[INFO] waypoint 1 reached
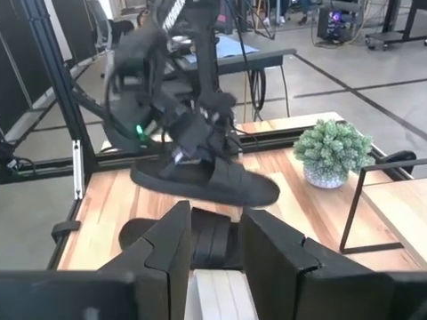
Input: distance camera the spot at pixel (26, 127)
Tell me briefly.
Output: Looks like 311 centimeters.
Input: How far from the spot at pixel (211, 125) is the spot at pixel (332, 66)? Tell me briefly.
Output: Somewhere around 416 centimeters.
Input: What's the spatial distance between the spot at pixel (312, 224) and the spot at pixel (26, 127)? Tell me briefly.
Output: They're about 348 centimeters apart.
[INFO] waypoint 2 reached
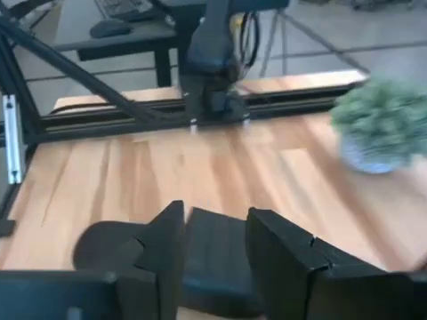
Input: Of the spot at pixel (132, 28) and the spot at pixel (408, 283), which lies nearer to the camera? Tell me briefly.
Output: The spot at pixel (408, 283), by the look of it.
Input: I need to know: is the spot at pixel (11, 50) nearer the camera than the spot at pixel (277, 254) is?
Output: No
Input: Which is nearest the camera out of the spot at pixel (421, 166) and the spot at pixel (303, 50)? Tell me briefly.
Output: Looks like the spot at pixel (421, 166).
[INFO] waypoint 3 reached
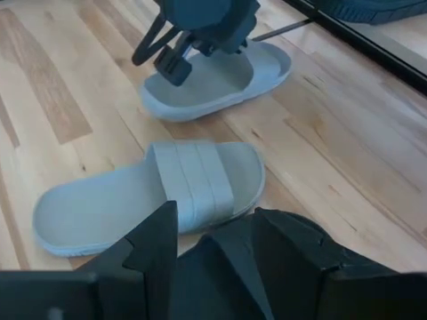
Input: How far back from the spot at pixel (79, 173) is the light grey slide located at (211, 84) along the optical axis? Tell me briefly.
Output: Roughly 9 centimeters.
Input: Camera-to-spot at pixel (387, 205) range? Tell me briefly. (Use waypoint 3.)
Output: It's about 37 centimeters away.
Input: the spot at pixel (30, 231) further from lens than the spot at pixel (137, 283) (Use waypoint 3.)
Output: Yes
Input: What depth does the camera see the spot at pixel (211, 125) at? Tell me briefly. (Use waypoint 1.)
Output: It's about 48 centimeters away.
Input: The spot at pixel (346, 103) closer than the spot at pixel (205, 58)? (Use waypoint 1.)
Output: No
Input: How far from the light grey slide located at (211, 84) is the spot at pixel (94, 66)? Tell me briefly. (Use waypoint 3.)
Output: Roughly 20 centimeters in a straight line.
